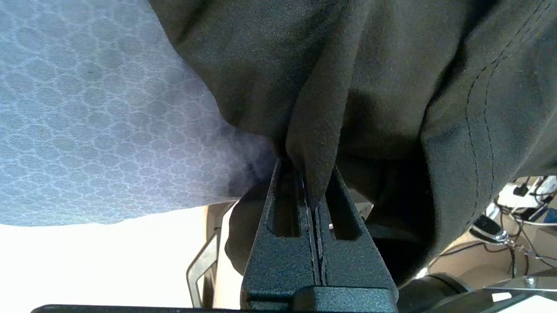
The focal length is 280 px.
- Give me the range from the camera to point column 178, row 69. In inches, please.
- About 3.7 in.
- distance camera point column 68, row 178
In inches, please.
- It's roughly 4.4 in from the lens.
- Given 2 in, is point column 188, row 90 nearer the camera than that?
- No
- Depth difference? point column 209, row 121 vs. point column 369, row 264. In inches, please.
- by 1.4 in
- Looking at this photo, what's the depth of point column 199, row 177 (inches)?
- Its depth is about 5.2 in.
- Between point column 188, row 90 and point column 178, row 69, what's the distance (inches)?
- About 0.3 in.
